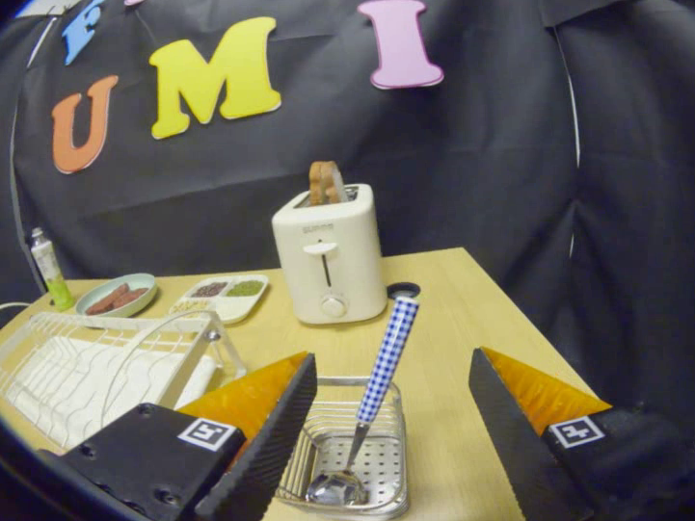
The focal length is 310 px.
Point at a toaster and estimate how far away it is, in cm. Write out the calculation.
Position in the image: (330, 263)
Opposite edges: (278, 258), (379, 245)
Span in pixels = sqrt((379 - 278)^2 + (258 - 245)^2) = 102 px
True span: about 12.4 cm
Depth = focal length * true span / span in pixels = 310 * 12.4 / 102 = 37.7 cm
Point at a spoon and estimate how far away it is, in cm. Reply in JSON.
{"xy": [381, 377], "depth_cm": 13.7}
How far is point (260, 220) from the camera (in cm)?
65.9
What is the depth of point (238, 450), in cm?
6.1
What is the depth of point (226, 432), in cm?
6.3
